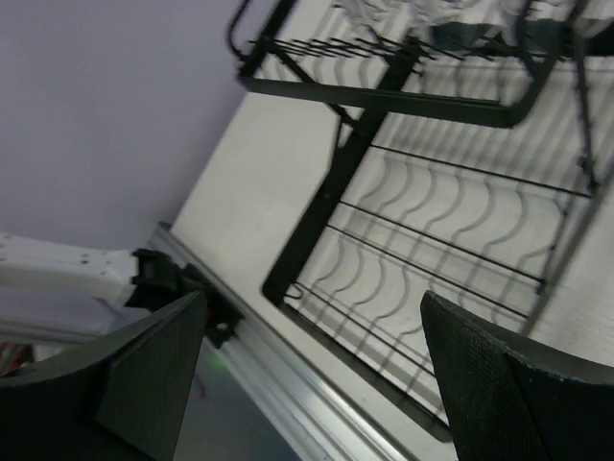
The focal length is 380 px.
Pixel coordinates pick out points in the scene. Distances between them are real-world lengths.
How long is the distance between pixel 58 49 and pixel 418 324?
71.7 centimetres

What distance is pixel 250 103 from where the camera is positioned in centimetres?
80.6

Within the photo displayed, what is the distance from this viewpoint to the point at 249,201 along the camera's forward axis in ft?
2.251

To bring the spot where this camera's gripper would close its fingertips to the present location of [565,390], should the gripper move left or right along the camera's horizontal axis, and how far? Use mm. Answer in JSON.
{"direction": "right", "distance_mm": 47}

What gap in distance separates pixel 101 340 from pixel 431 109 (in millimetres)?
193

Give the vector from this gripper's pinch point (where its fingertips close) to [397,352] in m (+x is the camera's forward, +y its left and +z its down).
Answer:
(0.258, -0.091, 0.108)

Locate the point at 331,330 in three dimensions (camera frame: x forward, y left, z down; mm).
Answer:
(472, -21, 118)

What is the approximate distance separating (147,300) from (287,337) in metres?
0.219

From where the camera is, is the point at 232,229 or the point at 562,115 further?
the point at 232,229

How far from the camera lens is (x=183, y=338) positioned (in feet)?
0.387

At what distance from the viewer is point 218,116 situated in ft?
2.797

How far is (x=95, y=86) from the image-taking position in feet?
2.239

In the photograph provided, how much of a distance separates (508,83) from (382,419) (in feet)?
1.361

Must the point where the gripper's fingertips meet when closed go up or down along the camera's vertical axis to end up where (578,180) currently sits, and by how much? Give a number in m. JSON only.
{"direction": "up", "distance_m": 0.072}

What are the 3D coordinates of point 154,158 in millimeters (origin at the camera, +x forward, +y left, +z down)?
(802, 341, -165)

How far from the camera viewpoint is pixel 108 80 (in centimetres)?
69.1

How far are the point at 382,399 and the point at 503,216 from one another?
23.6 cm

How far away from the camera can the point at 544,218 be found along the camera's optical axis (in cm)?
36.7

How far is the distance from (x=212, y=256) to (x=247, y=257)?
100 millimetres

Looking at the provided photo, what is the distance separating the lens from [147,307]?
57.0cm

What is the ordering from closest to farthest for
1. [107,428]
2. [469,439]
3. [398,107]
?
1. [107,428]
2. [469,439]
3. [398,107]

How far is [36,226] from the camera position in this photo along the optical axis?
2.335 ft

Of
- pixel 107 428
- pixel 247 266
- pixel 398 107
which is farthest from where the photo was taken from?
pixel 247 266

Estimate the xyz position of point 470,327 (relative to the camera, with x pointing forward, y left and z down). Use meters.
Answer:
(0.107, -0.044, 0.026)

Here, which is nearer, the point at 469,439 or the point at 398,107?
the point at 469,439

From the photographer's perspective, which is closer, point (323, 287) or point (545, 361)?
point (545, 361)

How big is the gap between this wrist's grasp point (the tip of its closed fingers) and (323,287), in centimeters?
35.7
